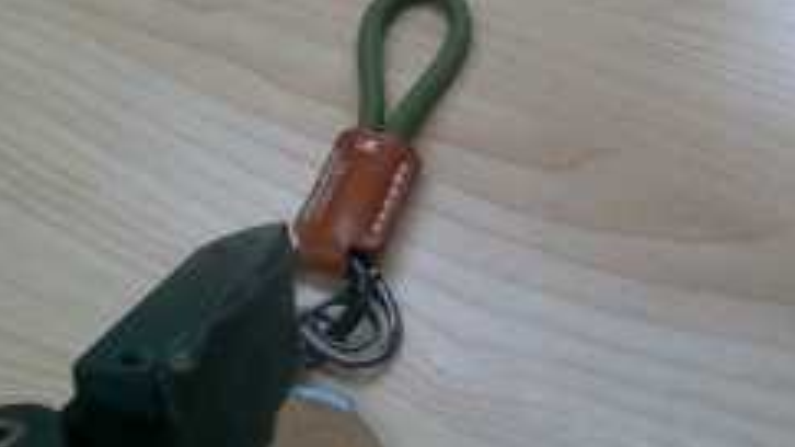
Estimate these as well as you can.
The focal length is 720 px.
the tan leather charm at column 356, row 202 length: 39 millimetres
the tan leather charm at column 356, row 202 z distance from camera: 176 millimetres
